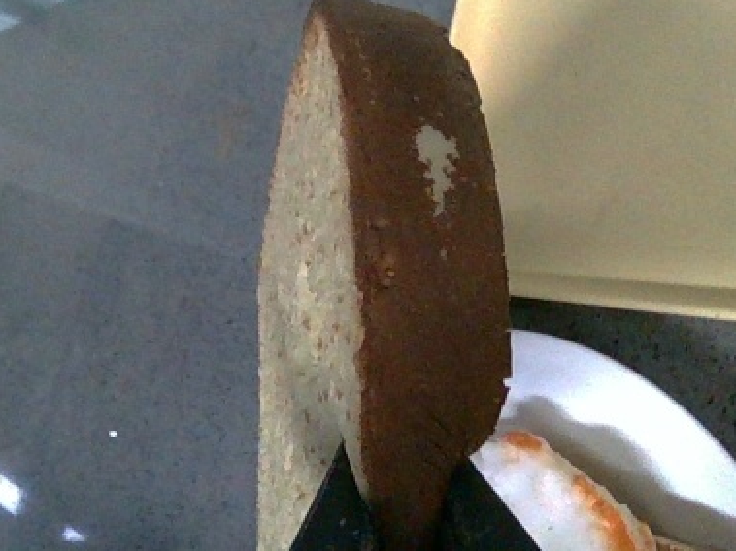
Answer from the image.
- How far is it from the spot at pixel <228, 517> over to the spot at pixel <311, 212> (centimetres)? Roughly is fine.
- 29 centimetres
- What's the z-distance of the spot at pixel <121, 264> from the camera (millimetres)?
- I'd say 505 millimetres.
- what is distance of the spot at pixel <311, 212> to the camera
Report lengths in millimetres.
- Depth: 112 millimetres.
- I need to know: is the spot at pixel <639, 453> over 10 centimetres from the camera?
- Yes
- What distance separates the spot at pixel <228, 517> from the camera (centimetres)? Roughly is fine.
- 37 centimetres.
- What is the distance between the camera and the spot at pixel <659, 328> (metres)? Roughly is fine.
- 0.25 metres, roughly.
